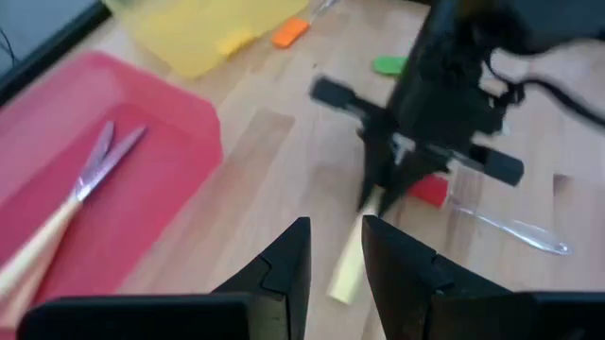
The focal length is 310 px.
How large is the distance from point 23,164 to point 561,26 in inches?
18.24

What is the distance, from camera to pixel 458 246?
0.283 meters

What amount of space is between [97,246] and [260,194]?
0.160 m

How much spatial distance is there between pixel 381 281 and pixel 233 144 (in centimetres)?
28.7

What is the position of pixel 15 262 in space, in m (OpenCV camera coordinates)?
(-0.253, 0.078, 0.265)

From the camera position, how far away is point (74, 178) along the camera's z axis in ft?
1.067

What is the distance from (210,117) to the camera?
0.320m

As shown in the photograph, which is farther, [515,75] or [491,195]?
[515,75]

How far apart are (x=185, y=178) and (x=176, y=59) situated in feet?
0.606

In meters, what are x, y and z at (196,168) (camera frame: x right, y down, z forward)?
(-0.117, -0.005, 0.330)

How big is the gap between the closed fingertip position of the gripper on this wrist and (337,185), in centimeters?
20.9

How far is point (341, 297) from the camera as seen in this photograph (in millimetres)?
262

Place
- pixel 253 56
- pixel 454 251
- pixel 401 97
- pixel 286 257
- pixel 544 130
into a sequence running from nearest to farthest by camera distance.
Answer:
pixel 286 257 < pixel 401 97 < pixel 454 251 < pixel 544 130 < pixel 253 56

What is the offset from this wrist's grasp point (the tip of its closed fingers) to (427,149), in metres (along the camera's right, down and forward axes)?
(0.086, -0.037, 0.129)

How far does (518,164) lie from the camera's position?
0.781ft

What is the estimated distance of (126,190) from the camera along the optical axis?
0.317 m

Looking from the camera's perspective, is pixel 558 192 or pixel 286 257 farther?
pixel 558 192

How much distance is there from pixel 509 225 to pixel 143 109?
42.2cm

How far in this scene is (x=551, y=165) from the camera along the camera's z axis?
32.4cm

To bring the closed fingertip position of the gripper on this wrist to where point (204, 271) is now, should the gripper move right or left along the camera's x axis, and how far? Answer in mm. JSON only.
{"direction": "left", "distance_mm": 101}

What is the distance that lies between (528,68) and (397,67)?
0.175 metres

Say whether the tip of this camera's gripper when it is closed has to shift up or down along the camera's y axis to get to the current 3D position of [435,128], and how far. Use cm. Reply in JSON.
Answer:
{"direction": "up", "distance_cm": 5.1}

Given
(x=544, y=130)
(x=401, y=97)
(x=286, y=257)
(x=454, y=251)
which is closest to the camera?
(x=286, y=257)

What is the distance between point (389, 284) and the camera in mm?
80

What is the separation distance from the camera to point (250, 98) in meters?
0.381

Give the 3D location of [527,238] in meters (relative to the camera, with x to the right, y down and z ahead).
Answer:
(0.209, 0.062, 0.285)
